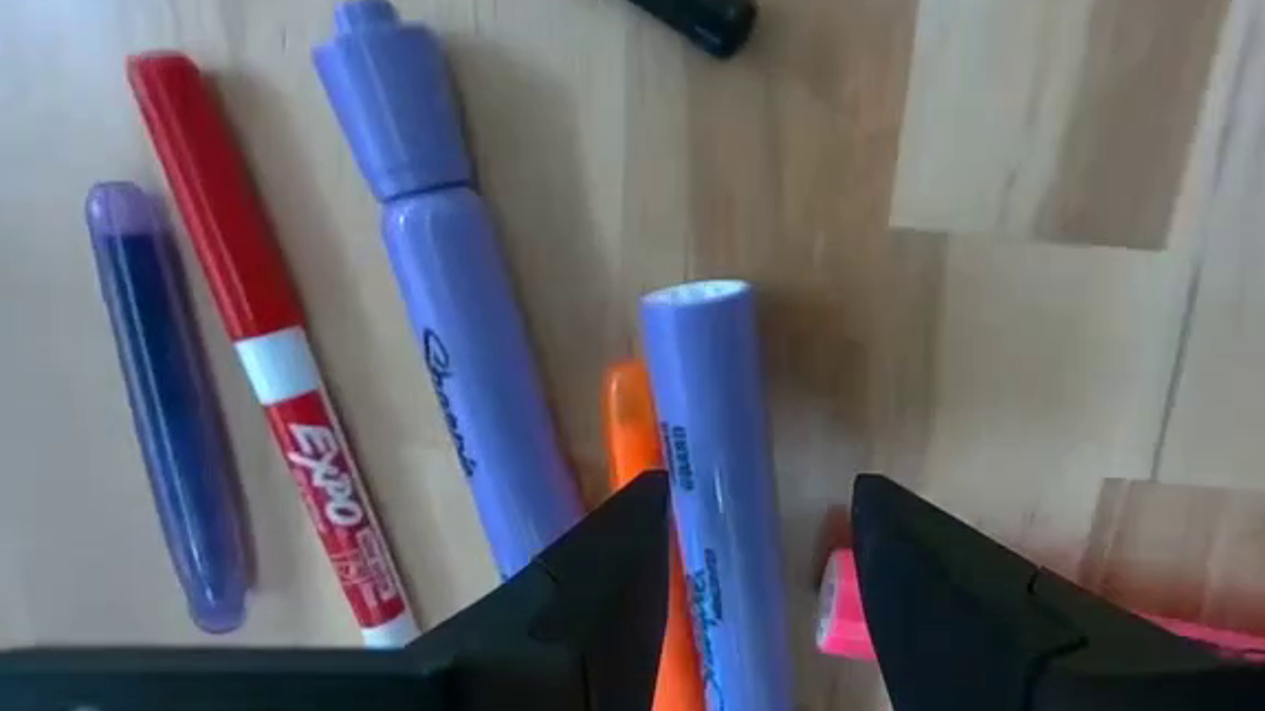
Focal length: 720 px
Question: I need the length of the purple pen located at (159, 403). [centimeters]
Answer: In real life, the purple pen located at (159, 403) is about 8.9 cm long.

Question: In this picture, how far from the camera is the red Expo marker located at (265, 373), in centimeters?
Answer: Relative to the camera, the red Expo marker located at (265, 373) sits at a depth of 12.6 cm.

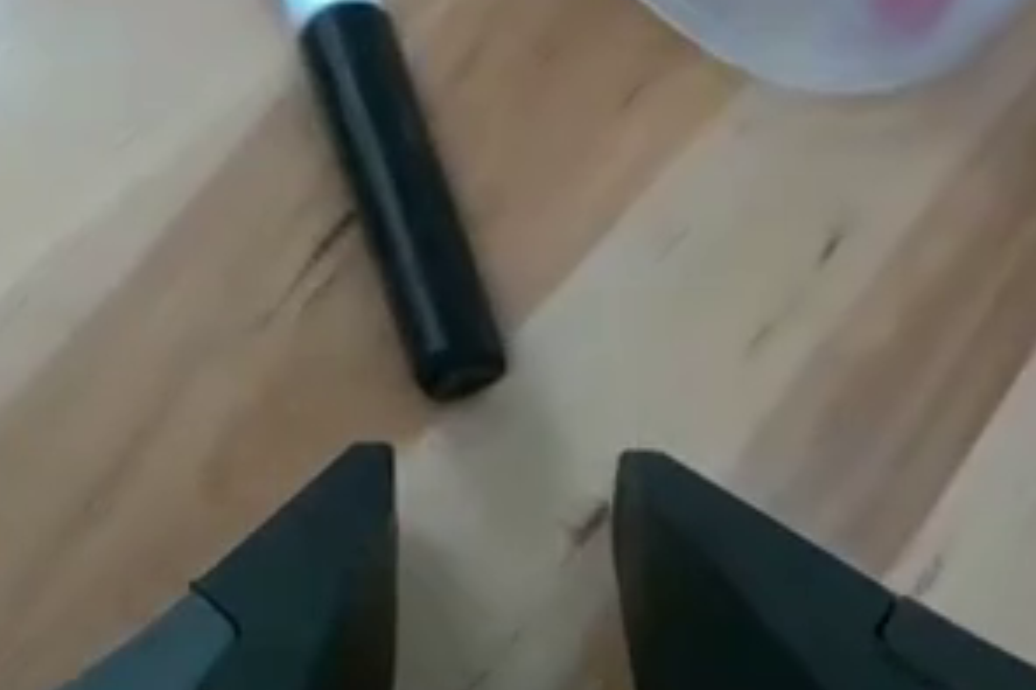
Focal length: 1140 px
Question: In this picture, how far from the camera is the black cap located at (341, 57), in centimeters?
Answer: Relative to the camera, the black cap located at (341, 57) sits at a depth of 13.4 cm.

